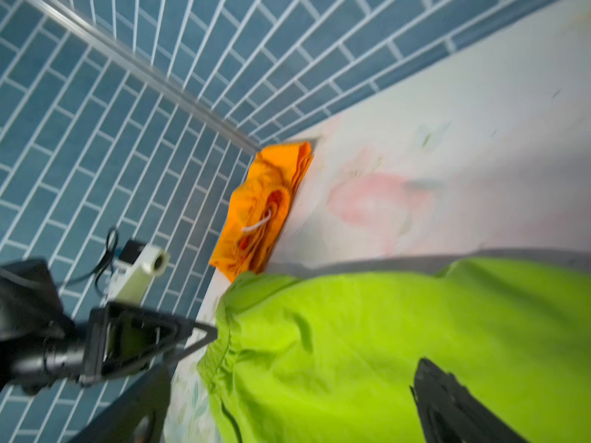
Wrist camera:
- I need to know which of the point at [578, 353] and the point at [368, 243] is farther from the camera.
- The point at [368, 243]
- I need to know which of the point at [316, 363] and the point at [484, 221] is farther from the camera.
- The point at [316, 363]
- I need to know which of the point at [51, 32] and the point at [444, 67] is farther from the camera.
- The point at [51, 32]
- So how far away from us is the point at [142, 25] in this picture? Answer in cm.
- 50.0 centimeters
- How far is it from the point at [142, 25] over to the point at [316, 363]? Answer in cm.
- 65.2 centimeters
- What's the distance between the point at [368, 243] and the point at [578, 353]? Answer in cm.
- 18.7 centimeters
